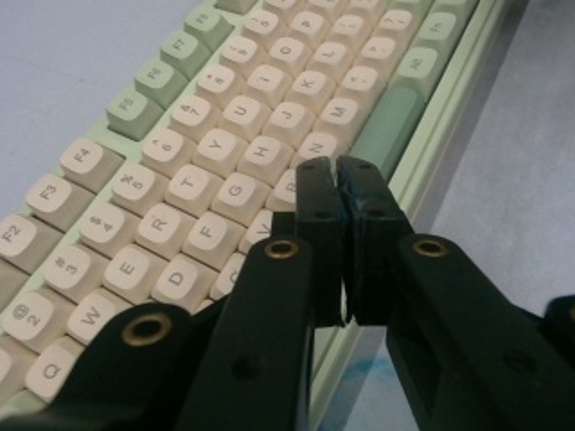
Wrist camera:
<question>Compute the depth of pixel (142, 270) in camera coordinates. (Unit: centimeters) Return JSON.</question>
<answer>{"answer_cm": 13.7}</answer>
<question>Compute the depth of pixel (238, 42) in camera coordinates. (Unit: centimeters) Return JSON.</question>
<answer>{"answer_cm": 17.8}</answer>
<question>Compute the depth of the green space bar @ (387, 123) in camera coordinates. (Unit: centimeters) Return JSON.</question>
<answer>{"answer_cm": 14.8}</answer>
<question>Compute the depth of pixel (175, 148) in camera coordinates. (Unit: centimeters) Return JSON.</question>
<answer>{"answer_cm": 15.7}</answer>
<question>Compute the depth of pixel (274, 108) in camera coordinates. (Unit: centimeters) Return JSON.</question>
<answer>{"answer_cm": 16.7}</answer>
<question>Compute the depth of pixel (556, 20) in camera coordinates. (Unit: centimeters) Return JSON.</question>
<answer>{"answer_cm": 18.9}</answer>
